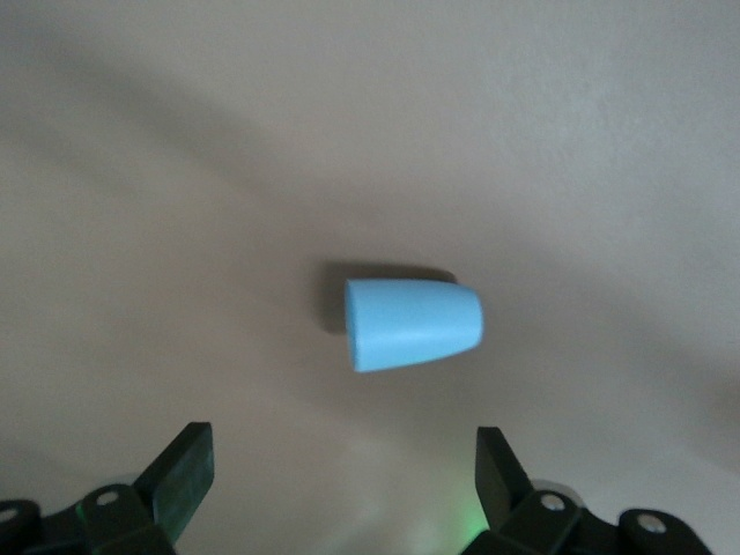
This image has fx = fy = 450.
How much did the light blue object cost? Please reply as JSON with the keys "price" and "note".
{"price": null, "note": "The photo can't show what it cost."}
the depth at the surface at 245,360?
Around 16.9 inches.
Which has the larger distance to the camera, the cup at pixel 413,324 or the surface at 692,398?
The surface at 692,398 lies farther out.
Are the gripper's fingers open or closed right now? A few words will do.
Open, fingers apart
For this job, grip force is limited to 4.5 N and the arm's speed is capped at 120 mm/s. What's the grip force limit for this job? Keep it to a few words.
4.5 N
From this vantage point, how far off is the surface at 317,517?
That's 22.3 inches.
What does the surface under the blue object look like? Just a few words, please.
Plain, pale greyish surface
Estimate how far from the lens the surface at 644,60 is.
12.4 inches.
